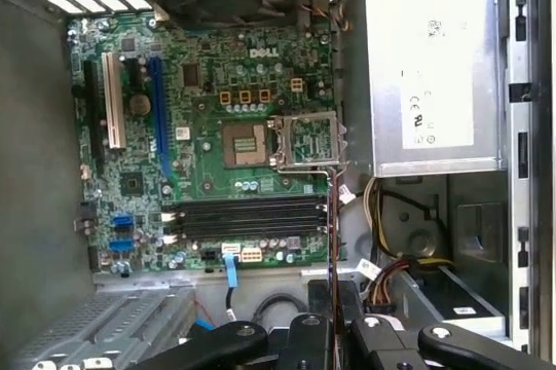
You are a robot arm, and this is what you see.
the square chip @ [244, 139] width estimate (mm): 41
